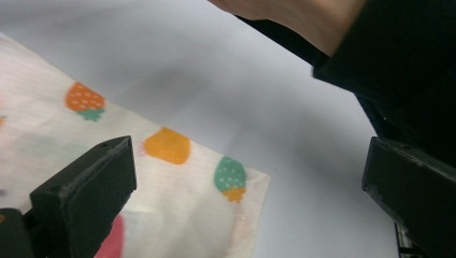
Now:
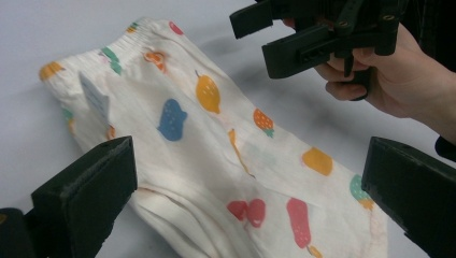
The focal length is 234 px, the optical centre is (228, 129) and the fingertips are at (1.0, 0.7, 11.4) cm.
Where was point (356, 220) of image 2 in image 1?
[211, 222]
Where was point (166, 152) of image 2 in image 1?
out of view
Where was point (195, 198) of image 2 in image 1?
out of view
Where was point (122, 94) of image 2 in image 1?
out of view
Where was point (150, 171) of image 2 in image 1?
out of view
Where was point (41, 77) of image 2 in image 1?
out of view
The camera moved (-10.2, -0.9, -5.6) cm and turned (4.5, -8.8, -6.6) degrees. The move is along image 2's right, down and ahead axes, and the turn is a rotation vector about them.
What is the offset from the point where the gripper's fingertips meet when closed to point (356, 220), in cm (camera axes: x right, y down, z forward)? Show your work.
In image 1: (211, 222)
Lens distortion: small
Without the rotation = (211, 222) rotated by (-4.5, 8.8, 6.6) degrees = (235, 243)
Parallax in x = 235 - 356 = -121 px
Pixels from centre = 235 - 228 = 7 px
Depth = (focal length * move right - pixels from centre * move ahead) / parallax = (234 * (-10.2) - 7 * (-5.6)) / (-121) = (-2386.8 - (-39.2)) / (-121) = -2347.6 / (-121) = 19.4 cm
Right of the camera ≈ 10.7 cm
Down from the camera ≈ 7.7 cm
From the fingertips = (right, down, depth) - fingertips = (10.7, 7.7, 19.4) - (1.0, 0.7, 11.4) = (9.7, 7.0, 8.0) cm
Between the fingers? no
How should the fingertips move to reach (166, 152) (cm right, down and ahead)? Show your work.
In image 1: out of view, so can't triangulate
Depth ≈ 15.1 cm
Right of the camera = (x - centre x) * depth / focal length = (166 - 228) * 15.1 / 234 = -4.0 cm
Down from the camera = (y - centre y) * depth / focal length = (152 - 129) * 15.1 / 234 = 1.5 cm
From the fingertips = (right, down, depth) - fingertips = (-4.0, 1.5, 15.1) - (1.0, 0.7, 11.4) = (-5.0, 0.8, 3.7) cm
Between the fingers? no
